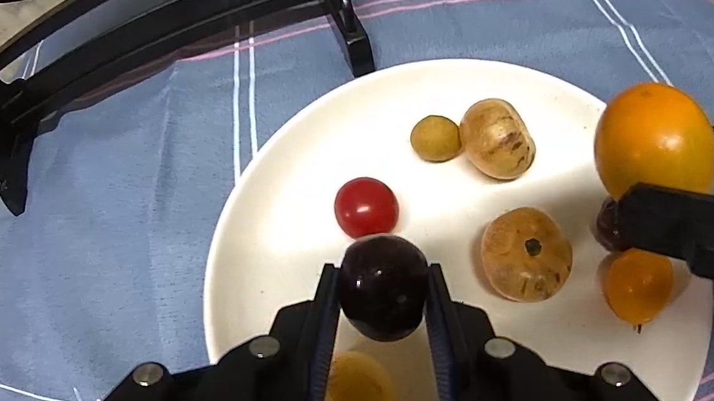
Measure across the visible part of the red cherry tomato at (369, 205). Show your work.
Actual span ≈ 3.1 cm
Endpoints: (334, 213), (397, 200)
Span in pixels = √((397 − 334)² + (213 − 200)²) = 64 px
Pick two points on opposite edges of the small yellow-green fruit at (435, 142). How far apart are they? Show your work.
Actual span ≈ 2.6 cm
Endpoints: (435, 115), (435, 162)
Span in pixels = 162 − 115 = 47 px
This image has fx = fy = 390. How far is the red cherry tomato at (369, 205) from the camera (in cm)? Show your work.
Depth = focal length × actual span / span in pixels = 390 × 3.1 / 64 = 18.9 cm
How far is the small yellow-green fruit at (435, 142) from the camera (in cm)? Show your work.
Depth = focal length × actual span / span in pixels = 390 × 2.6 / 47 = 21.6 cm
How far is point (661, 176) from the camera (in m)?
0.079
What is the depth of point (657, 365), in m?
0.141
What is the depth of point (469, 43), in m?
0.268
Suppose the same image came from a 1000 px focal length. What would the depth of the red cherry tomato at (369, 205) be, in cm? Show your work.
Depth = focal length × actual span / span in pixels = 1000 × 3.1 / 64 = 48.4 cm
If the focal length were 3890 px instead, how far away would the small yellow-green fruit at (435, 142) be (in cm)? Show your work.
Depth = focal length × actual span / span in pixels = 3890 × 2.6 / 47 = 215.2 cm
